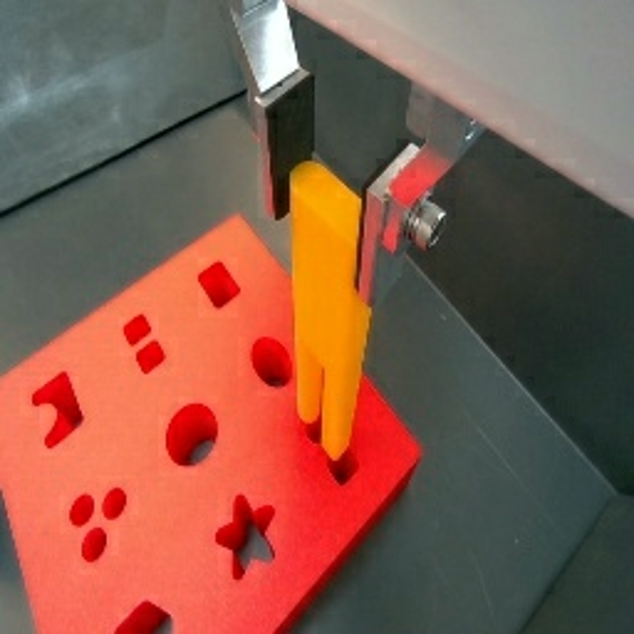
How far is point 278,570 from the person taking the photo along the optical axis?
233 mm

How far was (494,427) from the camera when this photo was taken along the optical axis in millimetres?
326

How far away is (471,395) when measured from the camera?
1.114 feet

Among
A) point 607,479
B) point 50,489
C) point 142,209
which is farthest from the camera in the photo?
point 142,209

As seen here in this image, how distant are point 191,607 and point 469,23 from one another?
24.7cm

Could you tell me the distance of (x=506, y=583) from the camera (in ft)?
0.896

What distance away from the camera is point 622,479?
0.295 m

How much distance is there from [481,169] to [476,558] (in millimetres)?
229

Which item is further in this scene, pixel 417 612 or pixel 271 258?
pixel 271 258

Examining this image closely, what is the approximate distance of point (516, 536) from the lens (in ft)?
0.943

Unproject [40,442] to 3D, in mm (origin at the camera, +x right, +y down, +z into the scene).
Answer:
(-188, 66, 268)

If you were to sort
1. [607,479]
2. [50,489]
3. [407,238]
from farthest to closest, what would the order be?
[607,479]
[50,489]
[407,238]

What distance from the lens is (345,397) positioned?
0.199 meters

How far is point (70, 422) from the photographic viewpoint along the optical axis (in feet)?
1.039

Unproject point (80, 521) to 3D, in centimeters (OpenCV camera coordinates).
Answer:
(-15.1, 10.1, 25.2)

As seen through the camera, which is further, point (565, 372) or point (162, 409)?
point (565, 372)

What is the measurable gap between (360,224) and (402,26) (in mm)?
49

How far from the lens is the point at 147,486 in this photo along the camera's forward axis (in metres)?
0.254

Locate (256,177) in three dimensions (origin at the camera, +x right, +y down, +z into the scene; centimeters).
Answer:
(-6.5, -12.7, 46.9)

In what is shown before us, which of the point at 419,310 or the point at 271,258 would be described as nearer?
the point at 271,258

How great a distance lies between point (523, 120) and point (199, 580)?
0.241 m

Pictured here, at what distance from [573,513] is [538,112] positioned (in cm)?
31.6

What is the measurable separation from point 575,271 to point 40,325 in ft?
1.532
